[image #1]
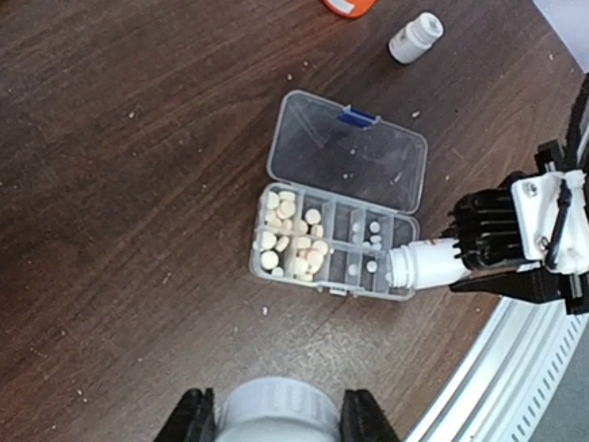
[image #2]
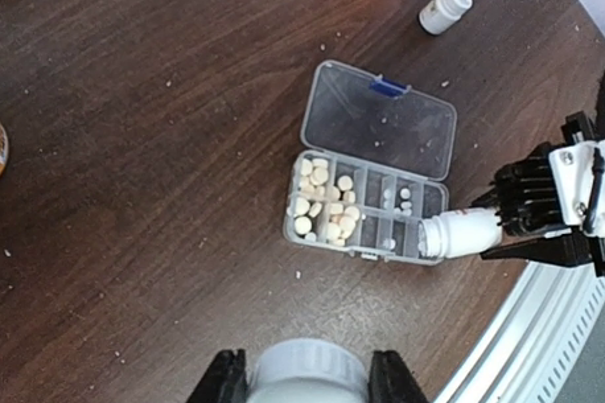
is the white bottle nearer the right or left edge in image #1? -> right
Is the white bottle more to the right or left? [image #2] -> right
